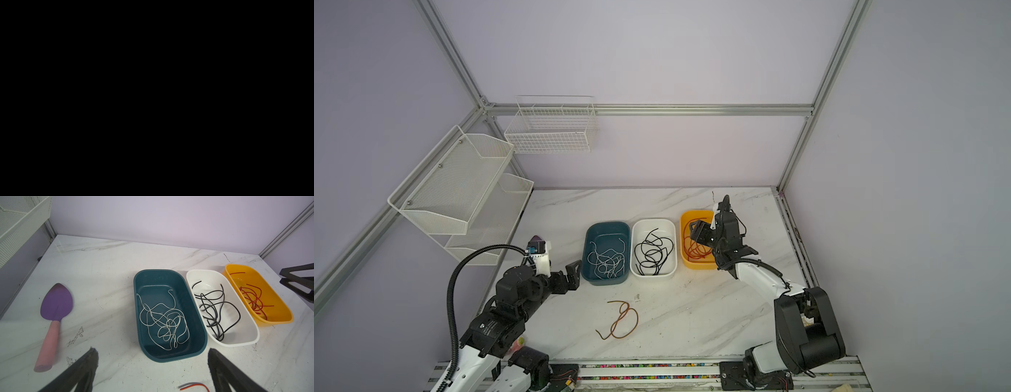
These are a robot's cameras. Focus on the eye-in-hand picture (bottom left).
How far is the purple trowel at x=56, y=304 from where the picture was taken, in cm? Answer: I'd estimate 29.6 centimeters.
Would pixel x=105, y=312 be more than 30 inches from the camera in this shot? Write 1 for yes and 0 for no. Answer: 0
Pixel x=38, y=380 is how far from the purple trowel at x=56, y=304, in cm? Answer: Somewhere around 15.7 centimeters.
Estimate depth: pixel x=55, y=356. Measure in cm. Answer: That's 24.1 centimeters.
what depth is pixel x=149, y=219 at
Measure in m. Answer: Approximately 0.500 meters.
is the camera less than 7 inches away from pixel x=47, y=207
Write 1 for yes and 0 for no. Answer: 0
